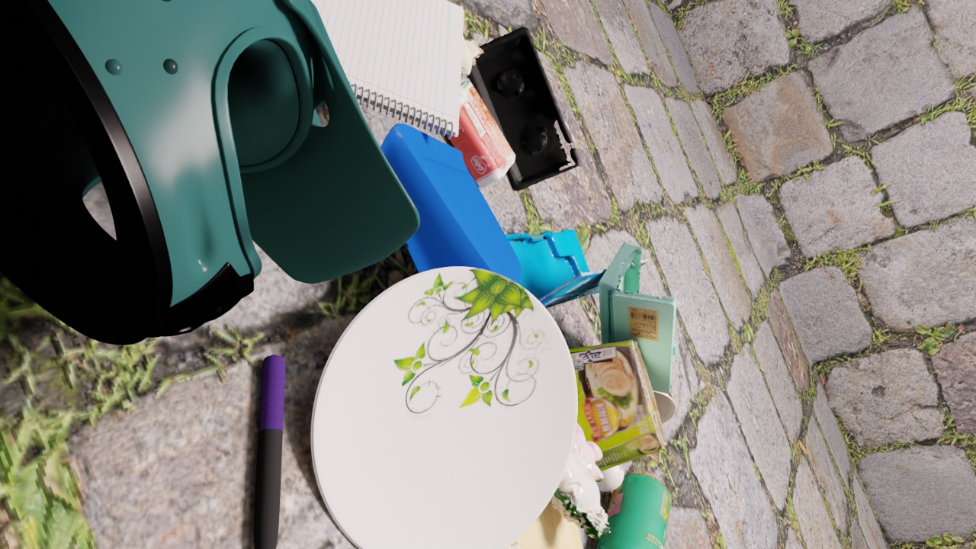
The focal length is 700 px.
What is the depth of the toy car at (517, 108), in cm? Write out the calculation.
Opposite edges: (492, 39), (549, 178)
True span ~ 19.6 cm
Span in pixels = sqrt((549 - 492)**2 + (178 - 39)**2) = 150 px
Depth = focal length * true span / span in pixels = 700 * 19.6 / 150 = 91.5 cm
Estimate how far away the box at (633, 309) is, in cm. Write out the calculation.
Opposite edges: (623, 243), (669, 393)
True span ~ 17.7 cm
Span in pixels = sqrt((669 - 623)**2 + (393 - 243)**2) = 157 px
Depth = focal length * true span / span in pixels = 700 * 17.7 / 157 = 78.9 cm
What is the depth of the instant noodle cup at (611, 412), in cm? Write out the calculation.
Opposite edges: (594, 345), (631, 461)
True span ~ 12.9 cm
Span in pixels = sqrt((631 - 594)**2 + (461 - 345)**2) = 122 px
Depth = focal length * true span / span in pixels = 700 * 12.9 / 122 = 74.0 cm
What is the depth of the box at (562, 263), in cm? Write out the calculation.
Opposite edges: (506, 236), (598, 292)
True span ~ 12.5 cm
Span in pixels = sqrt((598 - 506)**2 + (292 - 236)**2) = 108 px
Depth = focal length * true span / span in pixels = 700 * 12.5 / 108 = 81.0 cm
